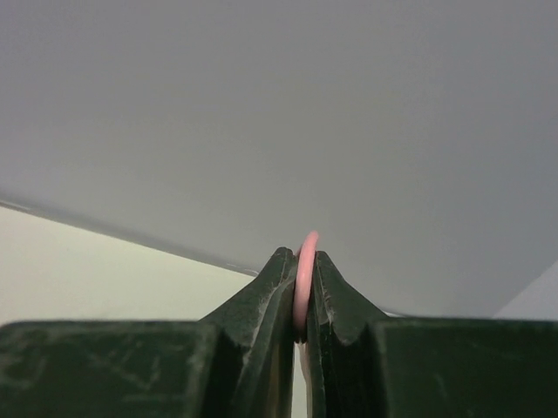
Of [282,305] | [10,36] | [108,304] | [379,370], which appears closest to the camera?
[379,370]

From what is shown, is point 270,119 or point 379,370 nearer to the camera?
point 379,370

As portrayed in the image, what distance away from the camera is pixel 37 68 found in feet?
1.875

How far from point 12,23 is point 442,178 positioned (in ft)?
2.094

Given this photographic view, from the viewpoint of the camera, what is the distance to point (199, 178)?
65.4 cm

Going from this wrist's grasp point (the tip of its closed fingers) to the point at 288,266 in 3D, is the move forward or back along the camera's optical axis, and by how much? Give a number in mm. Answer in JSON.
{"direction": "back", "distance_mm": 29}

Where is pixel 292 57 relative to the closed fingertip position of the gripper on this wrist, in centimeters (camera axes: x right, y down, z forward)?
(0.9, -21.1, 33.1)

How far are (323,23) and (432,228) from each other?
1.238ft

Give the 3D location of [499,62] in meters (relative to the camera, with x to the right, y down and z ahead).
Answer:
(0.264, -0.176, 0.431)

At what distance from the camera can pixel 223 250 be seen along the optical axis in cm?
77.5

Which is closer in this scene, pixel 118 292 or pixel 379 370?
pixel 379 370

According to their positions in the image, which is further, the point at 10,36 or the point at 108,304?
the point at 108,304

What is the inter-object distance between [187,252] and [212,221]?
12.1cm

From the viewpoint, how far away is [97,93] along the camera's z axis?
0.579 meters

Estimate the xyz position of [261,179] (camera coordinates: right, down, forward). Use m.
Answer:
(-0.027, -0.048, 0.628)

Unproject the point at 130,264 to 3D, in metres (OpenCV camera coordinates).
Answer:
(-0.289, 0.108, 0.761)

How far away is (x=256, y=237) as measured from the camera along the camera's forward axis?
72.8 cm

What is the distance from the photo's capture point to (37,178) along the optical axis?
736 millimetres

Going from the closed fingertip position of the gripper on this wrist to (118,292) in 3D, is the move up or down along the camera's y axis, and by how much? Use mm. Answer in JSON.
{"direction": "down", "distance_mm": 135}

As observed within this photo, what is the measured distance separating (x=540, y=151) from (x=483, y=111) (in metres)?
0.107

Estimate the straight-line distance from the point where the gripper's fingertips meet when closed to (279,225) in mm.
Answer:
547

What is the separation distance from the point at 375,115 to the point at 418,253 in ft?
0.961

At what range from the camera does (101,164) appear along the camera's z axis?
67.7cm

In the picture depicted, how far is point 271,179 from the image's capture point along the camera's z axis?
24.57 inches

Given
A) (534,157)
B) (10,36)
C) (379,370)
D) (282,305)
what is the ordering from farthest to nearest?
(10,36)
(534,157)
(282,305)
(379,370)

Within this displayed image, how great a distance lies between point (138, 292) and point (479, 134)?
63.5cm

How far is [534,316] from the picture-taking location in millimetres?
633
